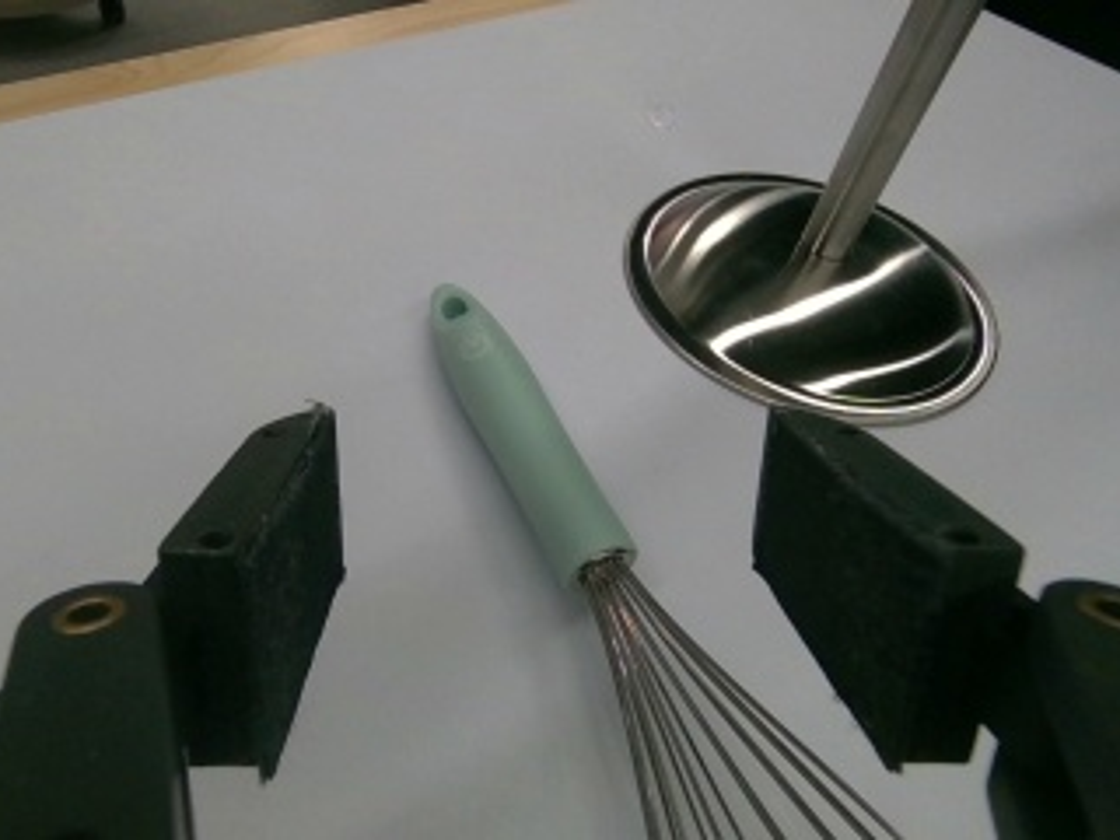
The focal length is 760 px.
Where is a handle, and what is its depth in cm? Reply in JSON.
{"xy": [579, 526], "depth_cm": 20.0}
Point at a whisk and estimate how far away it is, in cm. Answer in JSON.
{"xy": [733, 778], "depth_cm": 18.6}
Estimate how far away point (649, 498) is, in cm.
23.8
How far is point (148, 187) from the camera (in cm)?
32.2
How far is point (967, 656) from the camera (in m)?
0.07
